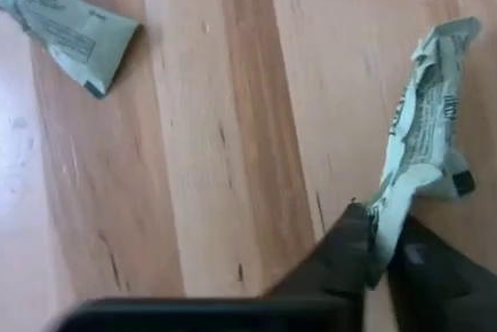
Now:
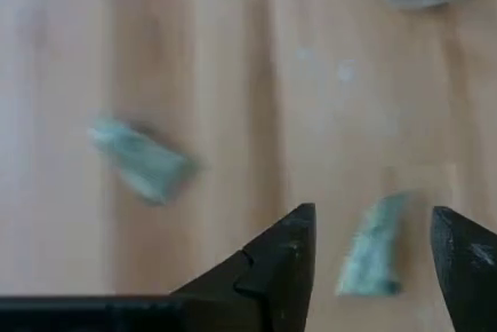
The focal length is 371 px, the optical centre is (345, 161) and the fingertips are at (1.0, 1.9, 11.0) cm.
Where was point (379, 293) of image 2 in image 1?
[445, 191]
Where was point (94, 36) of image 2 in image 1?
out of view
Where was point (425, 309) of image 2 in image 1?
out of view
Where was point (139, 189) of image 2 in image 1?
[70, 71]
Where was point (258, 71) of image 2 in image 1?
out of view
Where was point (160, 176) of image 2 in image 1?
[96, 48]
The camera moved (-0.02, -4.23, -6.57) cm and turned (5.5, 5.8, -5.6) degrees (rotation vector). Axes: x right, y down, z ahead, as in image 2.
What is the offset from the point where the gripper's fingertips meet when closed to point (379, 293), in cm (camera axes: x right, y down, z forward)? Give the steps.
Match in image 1: (445, 191)
Lens distortion: small
With the camera's turn undone = (445, 191) rotated by (-5.5, -5.8, 5.6) degrees = (402, 234)
Parallax in y = 234 - 293 = -59 px
Pixels from centre = 234 - 161 = 73 px
Depth = (focal length × move down - pixels from centre × move ahead) / parallax = (371 × (-4.23) - 73 × (-6.57)) / (-59) = (-1569.33 - (-479.61)) / (-59) = -1089.72 / (-59) = 18.5 cm
Right of the camera = (x - centre x) × depth / focal length = (379 - 345) × 18.5 / 371 = 1.7 cm
Down from the camera = (y - centre y) × depth / focal length = (293 - 161) × 18.5 / 371 = 6.6 cm
From the fingertips = (right, down, depth) - fingertips = (1.7, 6.6, 18.5) - (1.0, 1.9, 11.0) = (0.7, 4.7, 7.5) cm
Would the fingertips close on that exact spot? no
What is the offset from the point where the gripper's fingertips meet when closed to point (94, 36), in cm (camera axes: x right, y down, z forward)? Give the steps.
Match in image 1: out of view, so can't triangulate
Depth by eye ≈ 20.0 cm
Right of the camera ≈ -13.7 cm
Down from the camera ≈ -6.8 cm
From the fingertips = (right, down, depth) - fingertips = (-13.7, -6.8, 20.0) - (1.0, 1.9, 11.0) = (-14.7, -8.7, 9.0) cm
Would the fingertips close on that exact spot? no
